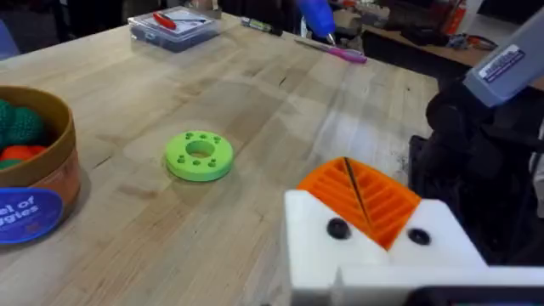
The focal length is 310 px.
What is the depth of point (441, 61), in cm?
157.1
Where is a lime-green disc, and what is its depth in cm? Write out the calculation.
Pixel: (199, 150)
Edge pixels: (166, 156), (232, 156)
Size in pixels = 232 - 166 = 66 px
True size ~ 8.3 cm
Depth = focal length * true size / size in pixels = 310 * 8.3 / 66 = 39.0 cm
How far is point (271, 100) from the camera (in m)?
0.593
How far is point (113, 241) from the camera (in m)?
0.304
